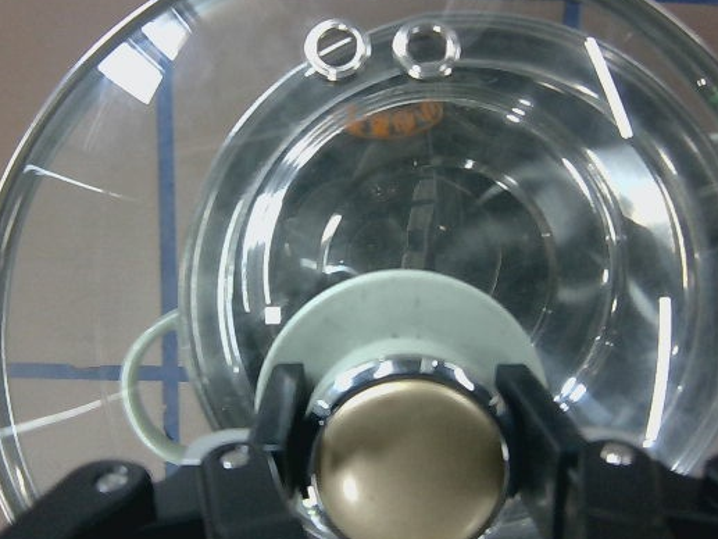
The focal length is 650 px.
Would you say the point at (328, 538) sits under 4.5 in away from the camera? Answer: No.
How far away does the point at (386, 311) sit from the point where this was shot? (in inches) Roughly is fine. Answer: It's roughly 6 in from the lens.
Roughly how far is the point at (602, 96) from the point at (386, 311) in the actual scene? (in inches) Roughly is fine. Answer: Close to 4 in.
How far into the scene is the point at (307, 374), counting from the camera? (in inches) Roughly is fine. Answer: I'd say 6 in.
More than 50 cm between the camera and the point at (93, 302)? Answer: No.
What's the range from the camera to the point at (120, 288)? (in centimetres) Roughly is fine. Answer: I'd estimate 35 cm.
